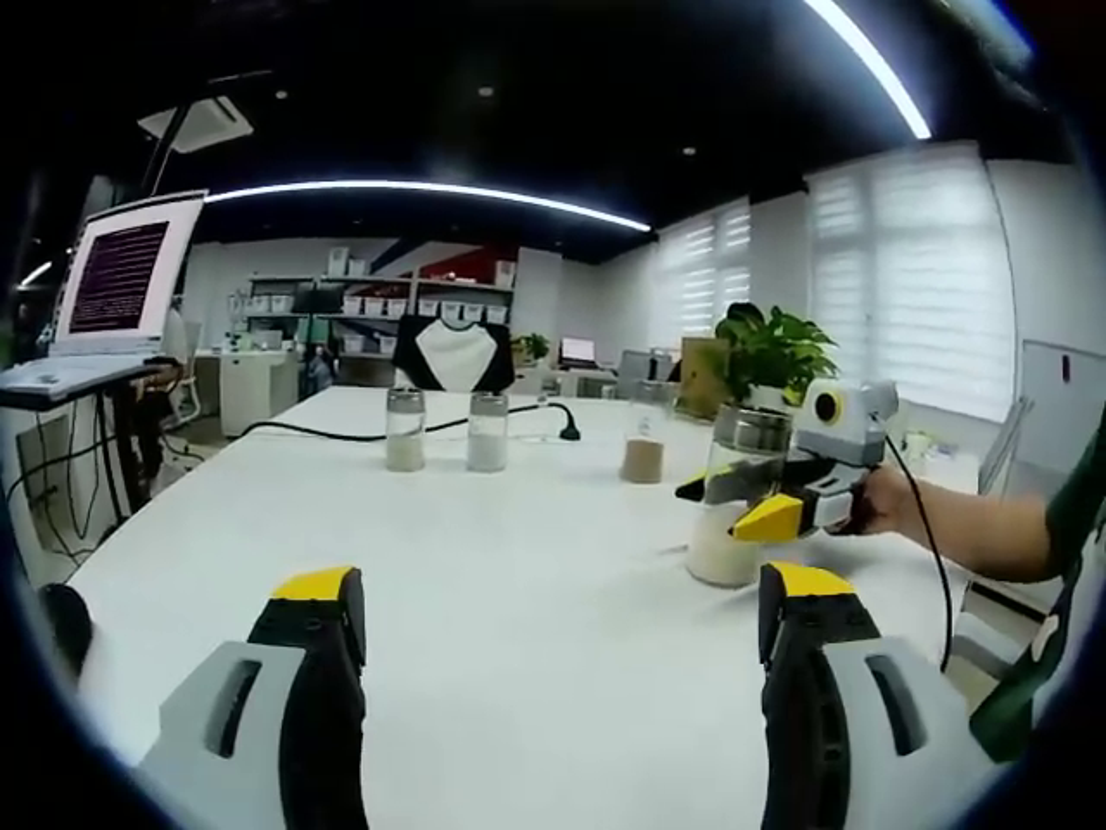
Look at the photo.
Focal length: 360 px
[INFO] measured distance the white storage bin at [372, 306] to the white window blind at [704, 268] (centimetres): 417
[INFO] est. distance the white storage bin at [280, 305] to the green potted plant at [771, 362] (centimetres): 544
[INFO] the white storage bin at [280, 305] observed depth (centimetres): 370
